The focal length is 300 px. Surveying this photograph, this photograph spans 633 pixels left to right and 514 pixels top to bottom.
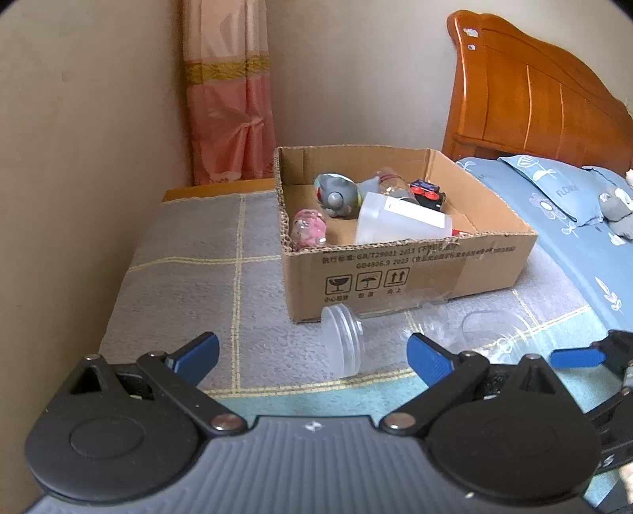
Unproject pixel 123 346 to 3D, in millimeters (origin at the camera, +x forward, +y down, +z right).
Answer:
(208, 69, -163)

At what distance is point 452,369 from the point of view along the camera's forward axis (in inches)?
3.58

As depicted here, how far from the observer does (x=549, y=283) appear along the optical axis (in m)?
0.288

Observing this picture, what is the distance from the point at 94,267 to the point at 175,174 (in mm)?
409

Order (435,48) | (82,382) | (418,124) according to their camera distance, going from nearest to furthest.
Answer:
(82,382) → (435,48) → (418,124)

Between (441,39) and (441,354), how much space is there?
1.208 metres

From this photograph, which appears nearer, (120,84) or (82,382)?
(82,382)

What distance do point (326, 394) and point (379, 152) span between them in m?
0.341

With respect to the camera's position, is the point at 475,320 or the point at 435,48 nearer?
the point at 475,320

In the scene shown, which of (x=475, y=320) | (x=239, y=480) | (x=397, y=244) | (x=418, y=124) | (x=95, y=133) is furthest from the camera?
(x=418, y=124)

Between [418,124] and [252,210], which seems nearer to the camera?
[252,210]

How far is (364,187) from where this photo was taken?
31.8cm

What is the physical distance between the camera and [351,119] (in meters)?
1.000

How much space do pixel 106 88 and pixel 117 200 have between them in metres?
0.174

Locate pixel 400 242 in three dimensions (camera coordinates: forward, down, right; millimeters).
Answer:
(204, -16, 62)

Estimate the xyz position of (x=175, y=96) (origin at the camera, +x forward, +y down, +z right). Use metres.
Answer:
(0.573, -0.411, -0.338)

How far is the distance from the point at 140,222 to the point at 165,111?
286mm

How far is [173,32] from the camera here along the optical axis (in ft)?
1.548

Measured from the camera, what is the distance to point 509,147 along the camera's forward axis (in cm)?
91.3

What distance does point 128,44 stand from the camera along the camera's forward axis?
30.5 cm

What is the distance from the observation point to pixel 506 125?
86.4 centimetres

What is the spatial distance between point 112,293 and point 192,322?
0.200m

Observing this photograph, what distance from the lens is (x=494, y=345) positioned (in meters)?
0.225
